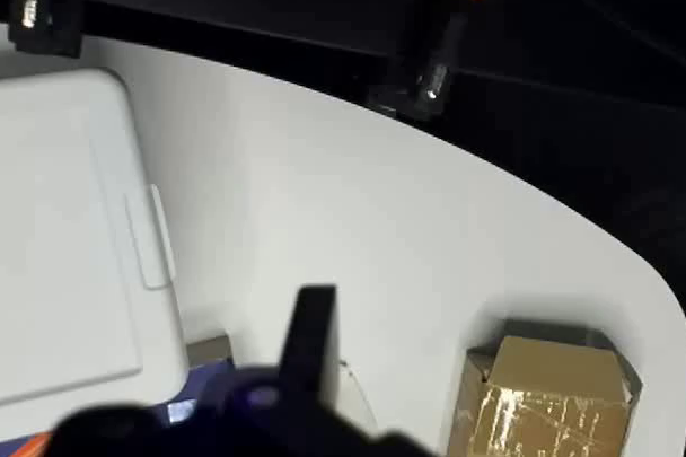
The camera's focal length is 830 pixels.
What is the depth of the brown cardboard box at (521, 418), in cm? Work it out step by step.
Physical span ≈ 13.9 cm
Edges: (456, 407), (626, 436)
Span in the image = √((626 − 456)² + (436 − 407)²) = 172 px
Distance = focal length × physical span / span in the image = 830 × 13.9 / 172 = 67.1 cm
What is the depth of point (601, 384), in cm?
66.3
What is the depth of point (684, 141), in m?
1.651
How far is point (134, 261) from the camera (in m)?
0.487
